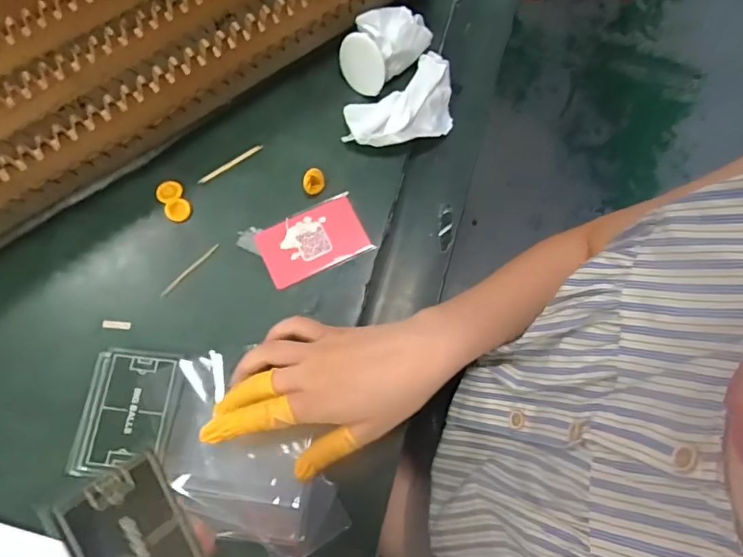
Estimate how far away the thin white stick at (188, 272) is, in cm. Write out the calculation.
Edge pixels: (160, 297), (218, 243)
Physical span: about 6.5 cm
Apparent span = sqrt((218 - 160)^2 + (297 - 243)^2) = 79 px
Focal length: about 520 px
Distance = focal length * physical span / apparent span = 520 * 6.5 / 79 = 42.8 cm
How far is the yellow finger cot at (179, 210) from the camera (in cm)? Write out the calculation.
Edge pixels: (163, 210), (192, 210)
Physical span: about 2.4 cm
Apparent span = 192 - 163 = 29 px
Distance = focal length * physical span / apparent span = 520 * 2.4 / 29 = 43.0 cm
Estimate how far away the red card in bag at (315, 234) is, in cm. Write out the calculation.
Edge pixels: (238, 245), (348, 197)
Physical span: about 10.1 cm
Apparent span = sqrt((348 - 238)^2 + (245 - 197)^2) = 120 px
Distance = focal length * physical span / apparent span = 520 * 10.1 / 120 = 43.8 cm
